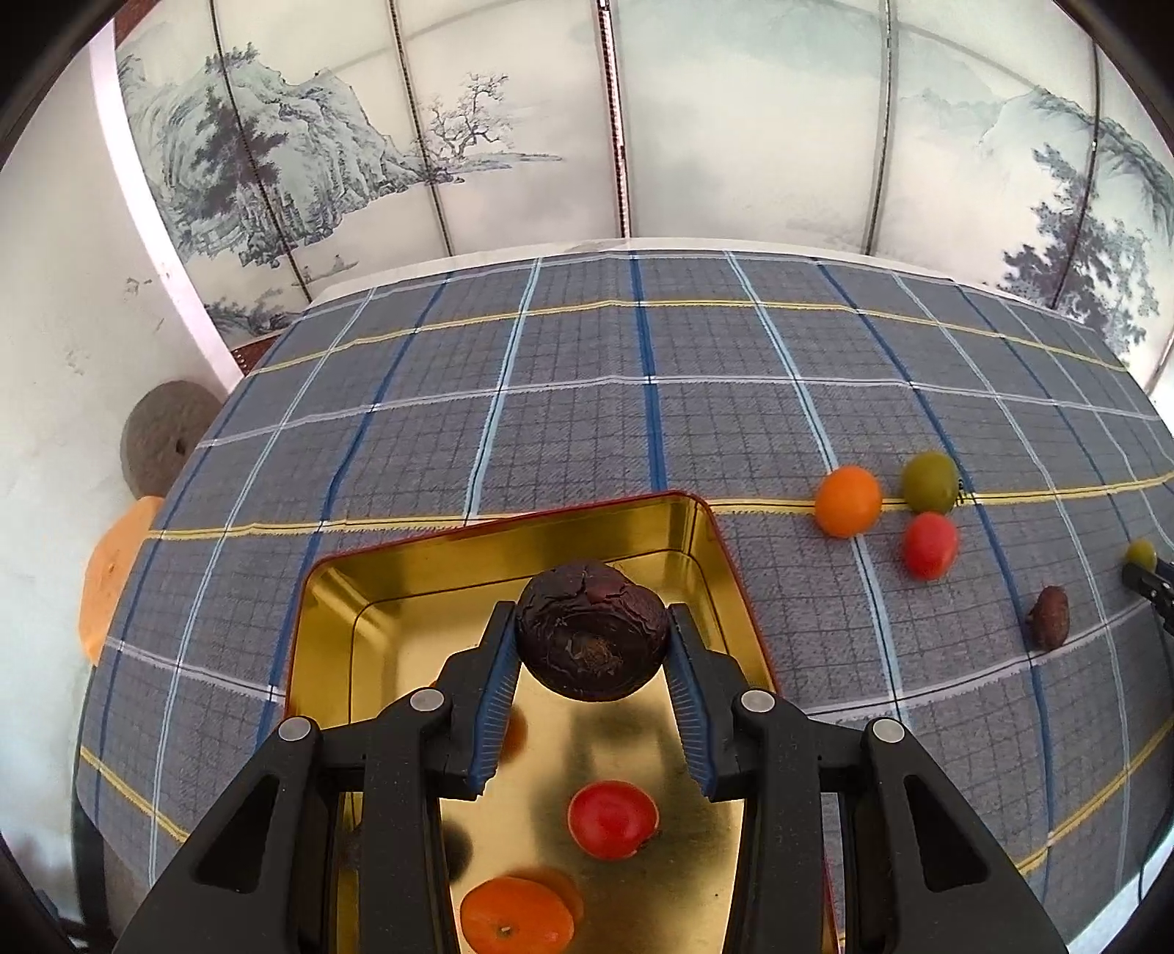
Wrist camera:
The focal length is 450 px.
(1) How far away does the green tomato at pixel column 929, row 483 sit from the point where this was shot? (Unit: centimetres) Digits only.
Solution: 19
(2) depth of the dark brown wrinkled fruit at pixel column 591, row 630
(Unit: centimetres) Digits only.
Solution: 10
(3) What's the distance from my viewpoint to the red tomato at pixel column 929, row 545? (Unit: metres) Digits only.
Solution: 0.18
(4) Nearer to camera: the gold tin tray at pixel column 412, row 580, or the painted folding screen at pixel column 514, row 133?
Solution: gold tin tray
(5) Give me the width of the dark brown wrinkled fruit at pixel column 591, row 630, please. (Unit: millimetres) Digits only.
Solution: 39
